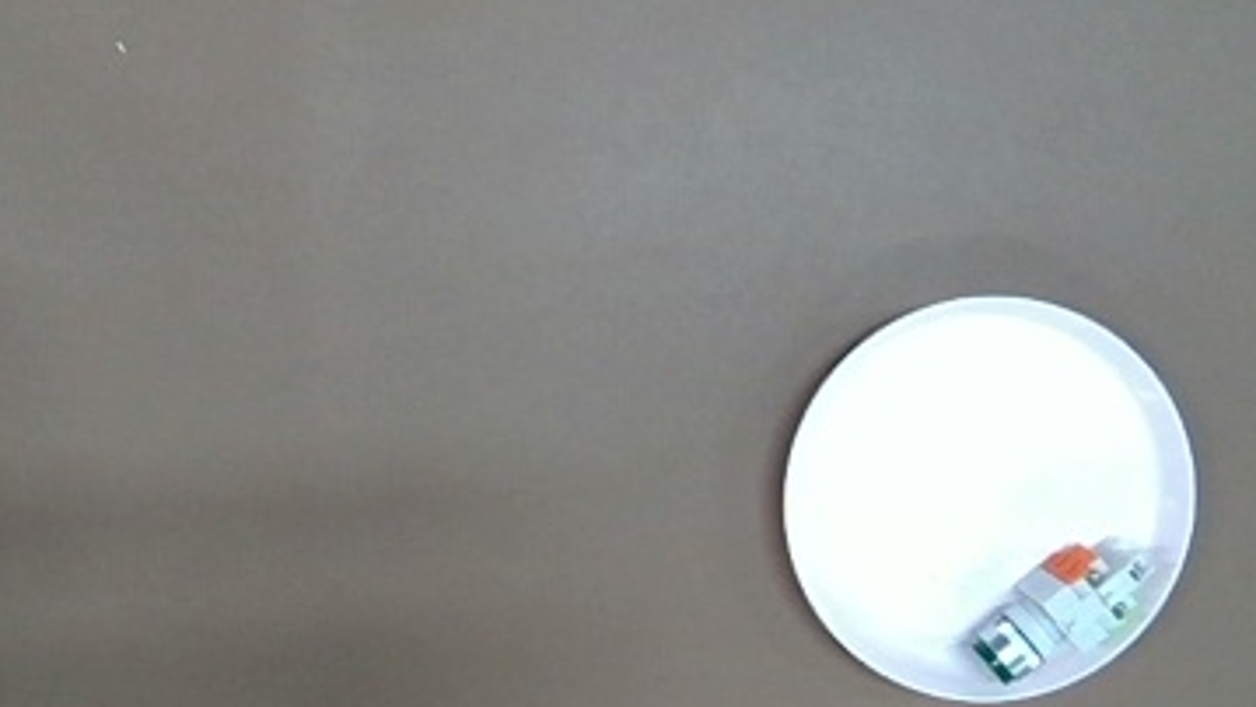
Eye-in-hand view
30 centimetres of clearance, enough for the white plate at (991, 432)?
Yes.
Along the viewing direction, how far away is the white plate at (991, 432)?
Estimated at 61.7 centimetres.
